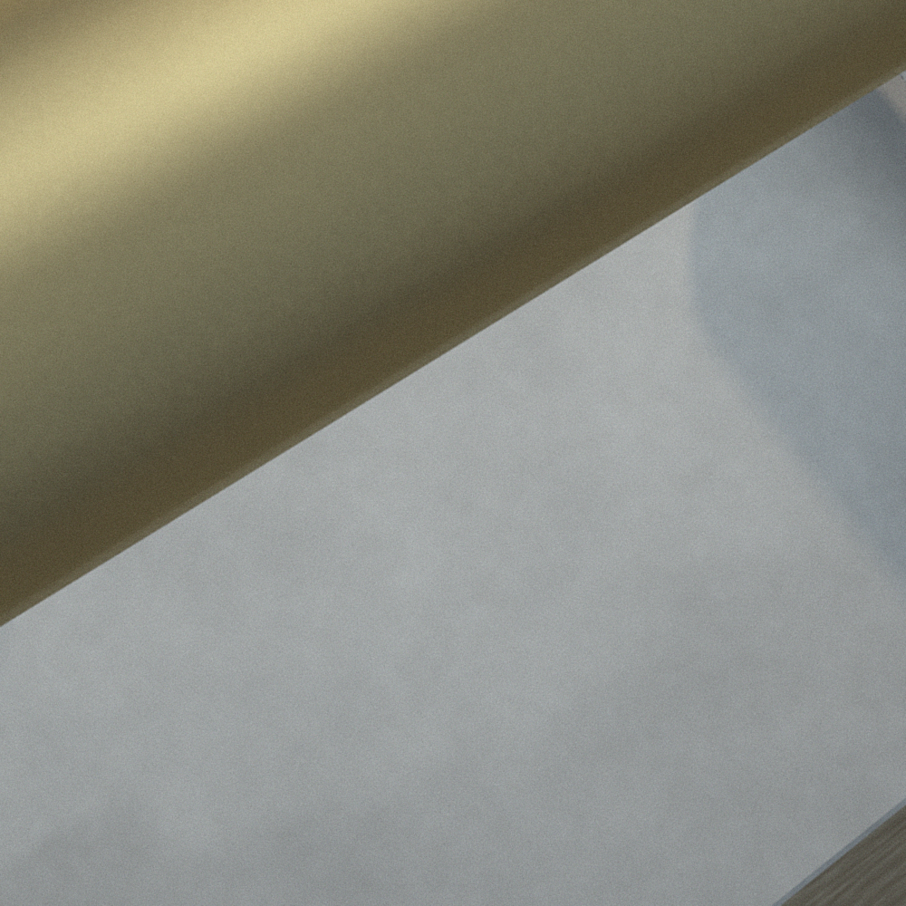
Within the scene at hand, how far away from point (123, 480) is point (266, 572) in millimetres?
448

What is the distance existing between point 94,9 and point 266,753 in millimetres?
455

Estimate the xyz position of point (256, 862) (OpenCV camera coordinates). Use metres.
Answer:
(-0.066, 0.137, 0.602)

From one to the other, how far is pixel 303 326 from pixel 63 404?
0.027m

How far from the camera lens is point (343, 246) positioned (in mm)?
186

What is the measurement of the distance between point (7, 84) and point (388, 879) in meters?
0.461

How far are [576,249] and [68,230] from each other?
0.064 m

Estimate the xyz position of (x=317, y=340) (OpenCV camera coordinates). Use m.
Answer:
(-0.014, -0.012, 0.189)

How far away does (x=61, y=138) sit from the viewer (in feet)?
0.574

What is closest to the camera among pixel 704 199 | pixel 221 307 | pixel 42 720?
pixel 221 307

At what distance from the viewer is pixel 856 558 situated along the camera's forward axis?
630 mm

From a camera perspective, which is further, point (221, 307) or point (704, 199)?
point (704, 199)

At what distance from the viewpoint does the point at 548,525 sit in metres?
0.634

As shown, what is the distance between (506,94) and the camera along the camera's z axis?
191 mm

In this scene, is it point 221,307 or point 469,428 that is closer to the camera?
point 221,307

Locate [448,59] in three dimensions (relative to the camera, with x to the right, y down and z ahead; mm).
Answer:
(0, -41, 188)

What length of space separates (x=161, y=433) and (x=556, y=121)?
0.180ft

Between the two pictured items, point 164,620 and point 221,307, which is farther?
point 164,620

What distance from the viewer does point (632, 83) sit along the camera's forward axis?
20.0 centimetres

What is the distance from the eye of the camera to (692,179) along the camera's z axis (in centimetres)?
21.6

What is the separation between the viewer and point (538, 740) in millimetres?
613

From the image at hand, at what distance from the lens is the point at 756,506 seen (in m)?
0.635

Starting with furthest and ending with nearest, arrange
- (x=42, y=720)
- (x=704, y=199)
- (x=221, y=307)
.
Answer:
(x=704, y=199) → (x=42, y=720) → (x=221, y=307)
